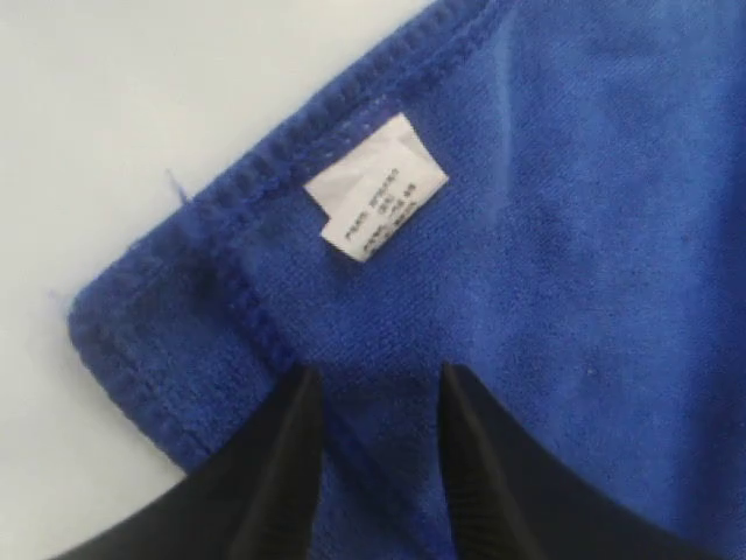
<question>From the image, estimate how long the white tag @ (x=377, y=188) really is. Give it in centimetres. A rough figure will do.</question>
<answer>Approximately 3 cm.</answer>
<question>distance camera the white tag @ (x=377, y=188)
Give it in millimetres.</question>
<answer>Approximately 117 mm.</answer>
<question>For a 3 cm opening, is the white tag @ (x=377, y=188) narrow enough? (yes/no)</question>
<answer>Yes.</answer>
